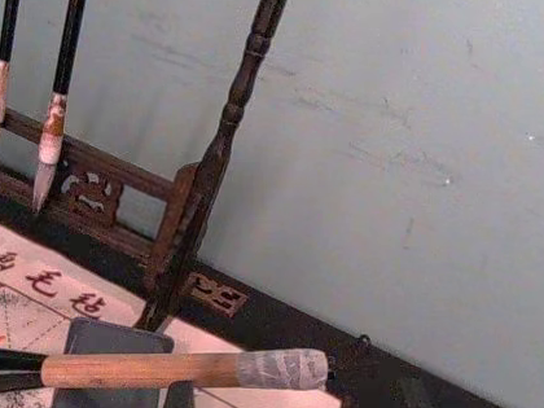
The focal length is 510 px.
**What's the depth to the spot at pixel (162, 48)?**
Roughly 41.4 cm.

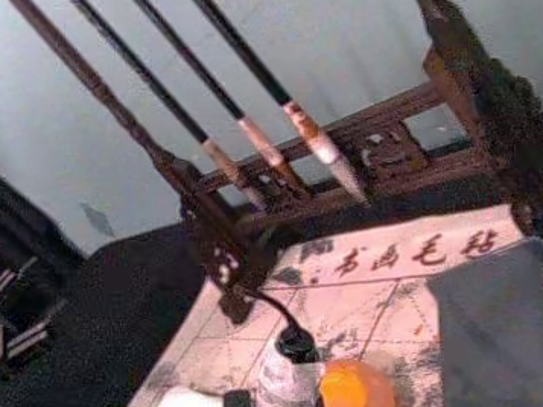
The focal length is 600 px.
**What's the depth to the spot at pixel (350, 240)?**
Roughly 46.1 cm.

